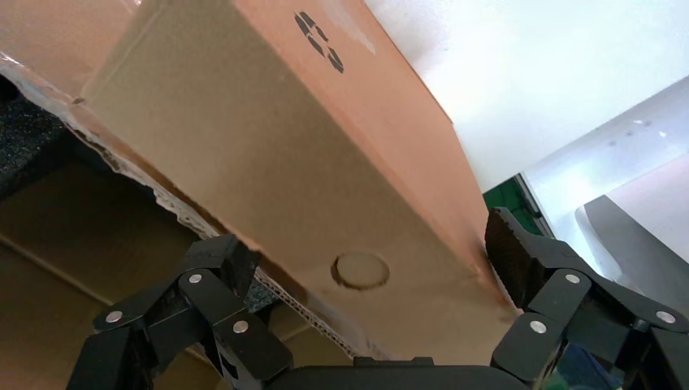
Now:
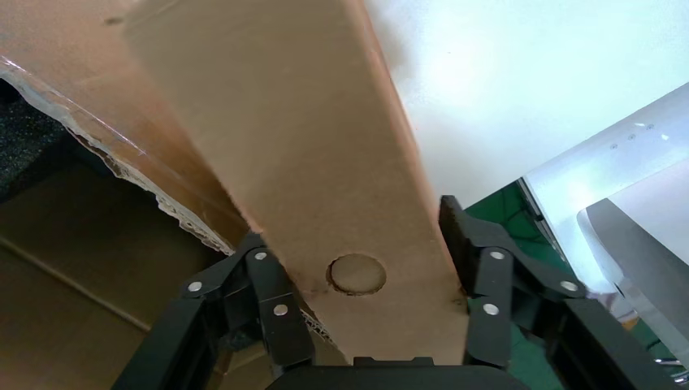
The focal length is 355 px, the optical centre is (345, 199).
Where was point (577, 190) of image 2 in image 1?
[575, 187]
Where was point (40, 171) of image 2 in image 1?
[38, 169]
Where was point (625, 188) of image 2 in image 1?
[623, 185]
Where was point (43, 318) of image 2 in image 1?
[42, 316]
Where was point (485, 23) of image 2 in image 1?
[482, 20]
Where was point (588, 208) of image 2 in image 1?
[586, 205]
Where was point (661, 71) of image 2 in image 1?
[658, 67]
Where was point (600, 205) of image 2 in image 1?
[598, 203]
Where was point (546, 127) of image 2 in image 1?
[543, 123]
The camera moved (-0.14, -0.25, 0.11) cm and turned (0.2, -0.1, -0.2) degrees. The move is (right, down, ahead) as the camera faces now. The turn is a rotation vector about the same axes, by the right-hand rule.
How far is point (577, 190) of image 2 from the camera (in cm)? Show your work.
Match in image 1: (575, 187)
Lens distortion: small
Without the rotation = (575, 187) rotated by (-0.2, 0.1, 0.2) degrees = (576, 189)
Disparity in x = 576 - 577 = -1 px, too small to triangulate
Estimated depth ≈ 83.9 cm
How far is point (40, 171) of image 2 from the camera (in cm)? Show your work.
Match in image 1: (38, 169)
Lens distortion: small
Without the rotation = (38, 169) rotated by (-0.2, 0.1, 0.2) degrees = (39, 169)
Disparity in y = 169 - 171 = -2 px, too small to triangulate
Estimated depth ≈ 33.0 cm
